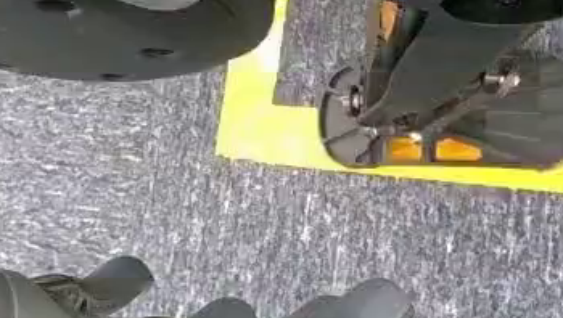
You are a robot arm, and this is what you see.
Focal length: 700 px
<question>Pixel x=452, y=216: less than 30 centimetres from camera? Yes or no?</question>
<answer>No</answer>
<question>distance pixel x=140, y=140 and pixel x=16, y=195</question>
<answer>Approx. 19.5 centimetres</answer>
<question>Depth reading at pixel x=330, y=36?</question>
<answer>Approx. 66.0 centimetres</answer>
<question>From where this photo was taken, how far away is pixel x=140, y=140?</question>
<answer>Approx. 74.5 centimetres</answer>
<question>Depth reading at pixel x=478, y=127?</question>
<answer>Approx. 56.4 centimetres</answer>
